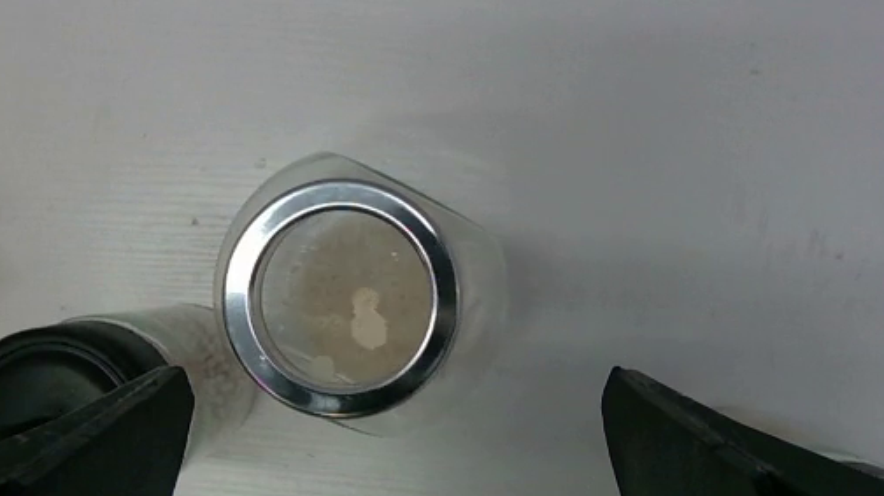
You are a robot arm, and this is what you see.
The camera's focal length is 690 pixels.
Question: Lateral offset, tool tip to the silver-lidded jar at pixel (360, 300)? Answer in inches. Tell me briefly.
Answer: 0.4 in to the left to line up with the silver-lidded jar at pixel (360, 300).

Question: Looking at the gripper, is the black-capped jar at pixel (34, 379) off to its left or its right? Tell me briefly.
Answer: Should be left.

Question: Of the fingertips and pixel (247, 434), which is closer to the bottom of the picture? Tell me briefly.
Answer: Pixel (247, 434) is closer to the bottom edge than the fingertips.

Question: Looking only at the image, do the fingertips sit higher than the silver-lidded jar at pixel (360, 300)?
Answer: No.

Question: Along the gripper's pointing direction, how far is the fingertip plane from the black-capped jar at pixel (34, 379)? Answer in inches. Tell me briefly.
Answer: 0.9 in or so.

